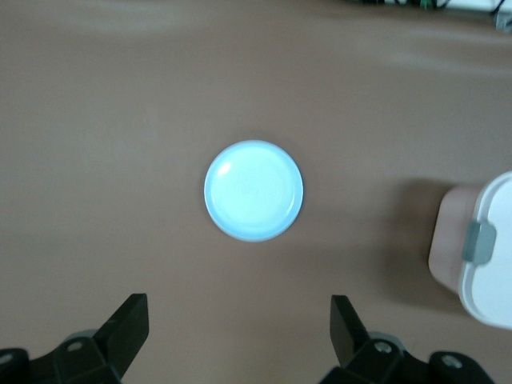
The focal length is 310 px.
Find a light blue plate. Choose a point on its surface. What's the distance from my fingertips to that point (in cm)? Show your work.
Where the fingertips would meet: pixel (239, 312), depth: about 16.4 cm
Light blue plate: pixel (254, 191), depth: about 59.7 cm
Ahead = object depth - fingertip depth = 59.7 - 16.4 = 43.3 cm
Right of the fingertips: about 0.2 cm
Down from the fingertips: about -6.9 cm
Straight-line distance = sqrt(ahead^2 + right^2 + down^2) = sqrt(43.3^2 + 0.2^2 + (-6.9)^2) = 43.8 cm
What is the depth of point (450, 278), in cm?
52.6
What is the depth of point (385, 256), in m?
0.615
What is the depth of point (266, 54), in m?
0.590
